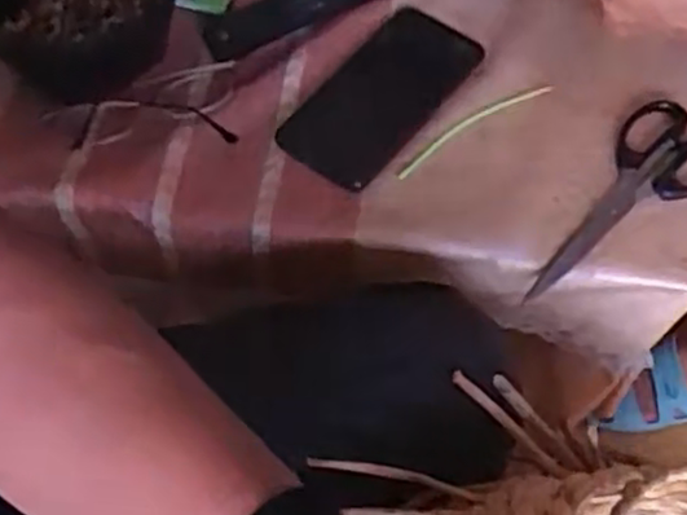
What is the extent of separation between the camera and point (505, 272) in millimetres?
581

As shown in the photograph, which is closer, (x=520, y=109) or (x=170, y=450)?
(x=170, y=450)

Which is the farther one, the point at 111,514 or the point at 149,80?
the point at 149,80

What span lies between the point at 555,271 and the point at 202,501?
1.158 feet

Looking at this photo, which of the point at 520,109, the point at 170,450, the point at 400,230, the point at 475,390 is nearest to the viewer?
the point at 170,450

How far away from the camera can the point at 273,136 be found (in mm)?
627

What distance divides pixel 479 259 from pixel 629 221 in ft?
0.35

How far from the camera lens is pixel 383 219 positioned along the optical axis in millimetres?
590

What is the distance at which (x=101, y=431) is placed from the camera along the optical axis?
0.28 meters

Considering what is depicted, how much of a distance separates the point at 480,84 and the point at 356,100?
9.3cm

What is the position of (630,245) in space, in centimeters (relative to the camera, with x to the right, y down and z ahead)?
(19.0, -0.8, 57.9)

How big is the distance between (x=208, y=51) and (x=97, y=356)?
418 mm

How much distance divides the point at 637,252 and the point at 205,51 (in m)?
0.35

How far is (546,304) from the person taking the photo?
0.62 meters

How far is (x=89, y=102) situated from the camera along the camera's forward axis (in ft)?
2.02

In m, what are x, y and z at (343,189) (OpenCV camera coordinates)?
(0.000, -0.046, 0.603)

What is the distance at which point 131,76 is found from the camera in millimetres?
630

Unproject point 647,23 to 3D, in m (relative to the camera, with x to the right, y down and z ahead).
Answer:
(0.211, -0.162, 0.612)

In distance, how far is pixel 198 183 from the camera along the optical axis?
0.60 m

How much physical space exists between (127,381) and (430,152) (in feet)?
1.20

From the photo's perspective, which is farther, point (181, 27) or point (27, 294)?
point (181, 27)

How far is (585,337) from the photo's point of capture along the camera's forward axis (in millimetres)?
623

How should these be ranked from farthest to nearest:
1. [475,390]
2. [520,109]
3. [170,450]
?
[520,109]
[475,390]
[170,450]
